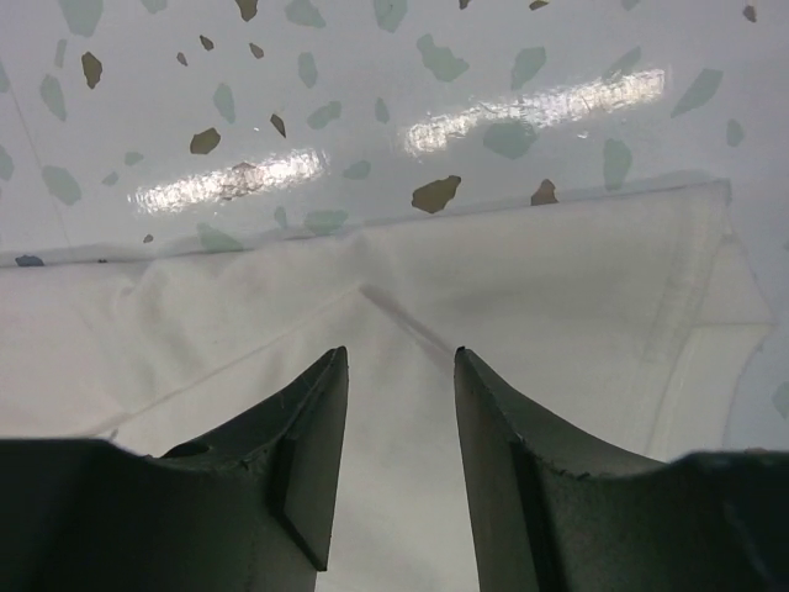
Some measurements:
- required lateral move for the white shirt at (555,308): right
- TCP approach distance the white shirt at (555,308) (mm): 35
